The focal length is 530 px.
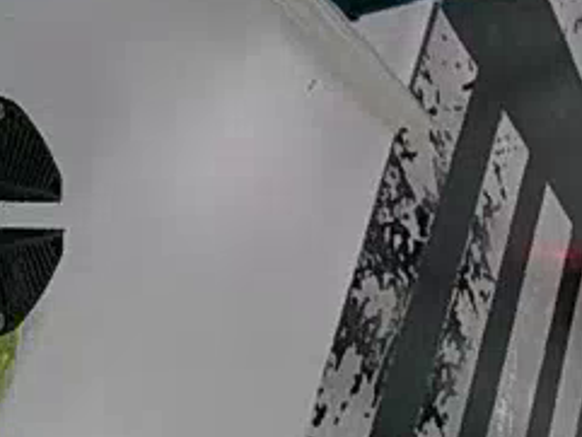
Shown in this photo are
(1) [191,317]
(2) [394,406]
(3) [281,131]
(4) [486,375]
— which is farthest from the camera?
(4) [486,375]

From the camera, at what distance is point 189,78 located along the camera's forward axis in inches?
14.99

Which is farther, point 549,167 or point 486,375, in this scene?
point 549,167

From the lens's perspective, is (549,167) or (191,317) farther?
(549,167)

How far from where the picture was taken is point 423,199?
2160 mm

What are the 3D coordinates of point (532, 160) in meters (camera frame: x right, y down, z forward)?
(1.277, -0.312, 2.978)

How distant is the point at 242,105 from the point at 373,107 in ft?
0.575

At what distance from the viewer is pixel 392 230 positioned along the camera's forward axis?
2007 mm

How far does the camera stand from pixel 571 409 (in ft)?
12.215

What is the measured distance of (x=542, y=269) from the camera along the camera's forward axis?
3171mm

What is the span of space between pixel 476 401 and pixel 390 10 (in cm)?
246.6

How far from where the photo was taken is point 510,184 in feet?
9.119

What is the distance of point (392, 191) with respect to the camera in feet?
6.530

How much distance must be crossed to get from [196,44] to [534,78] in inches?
116.95

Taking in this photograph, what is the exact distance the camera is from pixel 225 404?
42.3cm

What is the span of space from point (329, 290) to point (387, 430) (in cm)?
174.4

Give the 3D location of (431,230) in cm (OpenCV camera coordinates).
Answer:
(55.8, 4.8, 221.7)

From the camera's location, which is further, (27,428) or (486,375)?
(486,375)

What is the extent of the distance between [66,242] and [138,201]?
0.059 metres

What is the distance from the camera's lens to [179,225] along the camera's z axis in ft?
1.248

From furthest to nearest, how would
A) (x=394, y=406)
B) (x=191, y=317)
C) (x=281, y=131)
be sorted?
1. (x=394, y=406)
2. (x=281, y=131)
3. (x=191, y=317)

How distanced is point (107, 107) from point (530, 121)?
9.734 ft

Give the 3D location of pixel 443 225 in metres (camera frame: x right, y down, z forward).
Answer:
(0.624, 0.029, 2.284)
